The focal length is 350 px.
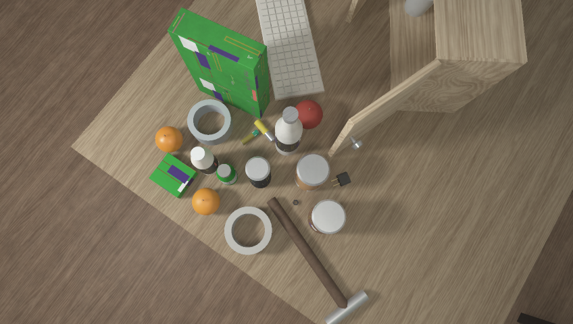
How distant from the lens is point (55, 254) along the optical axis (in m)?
1.65

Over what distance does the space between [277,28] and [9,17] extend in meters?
1.79

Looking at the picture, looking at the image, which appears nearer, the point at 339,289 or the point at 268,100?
the point at 339,289

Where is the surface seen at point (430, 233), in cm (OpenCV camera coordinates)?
(34.9, 17.5, 85.9)

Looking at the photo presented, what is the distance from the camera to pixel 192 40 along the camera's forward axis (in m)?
0.64

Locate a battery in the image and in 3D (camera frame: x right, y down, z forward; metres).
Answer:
(249, 137), at (-0.092, -0.061, 0.880)

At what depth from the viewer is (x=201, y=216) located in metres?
0.85

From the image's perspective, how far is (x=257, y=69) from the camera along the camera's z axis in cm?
65.3

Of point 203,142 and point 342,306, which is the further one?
point 203,142

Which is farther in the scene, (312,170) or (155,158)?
(155,158)

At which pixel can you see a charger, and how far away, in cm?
(342,179), 86.1 cm

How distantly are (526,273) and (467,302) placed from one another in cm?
16.5

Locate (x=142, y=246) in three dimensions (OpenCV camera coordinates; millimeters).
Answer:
(-682, 401, 1670)

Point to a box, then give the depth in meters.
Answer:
[173,175], 0.842 meters

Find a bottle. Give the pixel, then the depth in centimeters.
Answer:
(227, 174), 78.5 centimeters

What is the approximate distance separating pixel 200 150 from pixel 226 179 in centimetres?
9.5

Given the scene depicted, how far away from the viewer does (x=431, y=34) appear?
95.9cm

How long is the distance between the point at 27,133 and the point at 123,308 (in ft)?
3.24

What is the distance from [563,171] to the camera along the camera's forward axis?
2.948 feet

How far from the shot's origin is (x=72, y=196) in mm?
1708

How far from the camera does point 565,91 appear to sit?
0.94 meters
